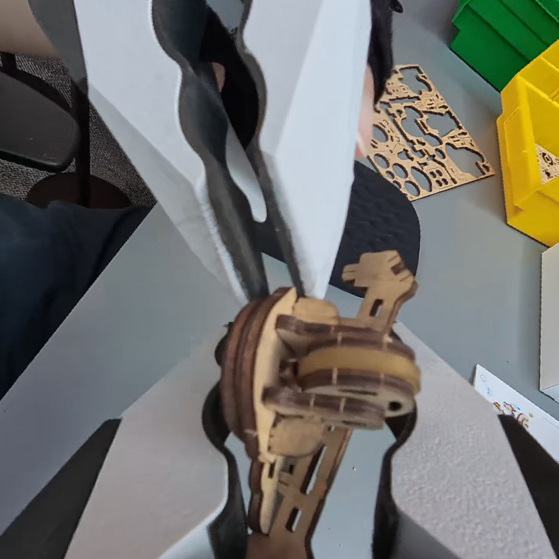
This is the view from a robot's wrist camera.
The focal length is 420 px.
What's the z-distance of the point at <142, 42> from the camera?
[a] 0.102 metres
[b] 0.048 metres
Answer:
[a] 0.102 metres
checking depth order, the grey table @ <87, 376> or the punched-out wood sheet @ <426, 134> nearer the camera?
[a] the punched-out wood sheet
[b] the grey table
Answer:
[b] the grey table
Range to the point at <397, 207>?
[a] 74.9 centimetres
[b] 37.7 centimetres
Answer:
[b] 37.7 centimetres
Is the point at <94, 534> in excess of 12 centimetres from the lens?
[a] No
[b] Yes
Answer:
[a] No
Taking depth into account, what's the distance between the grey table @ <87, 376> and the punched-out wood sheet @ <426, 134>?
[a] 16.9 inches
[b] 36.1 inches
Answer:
[a] 16.9 inches
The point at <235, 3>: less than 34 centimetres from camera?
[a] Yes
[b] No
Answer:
[a] Yes
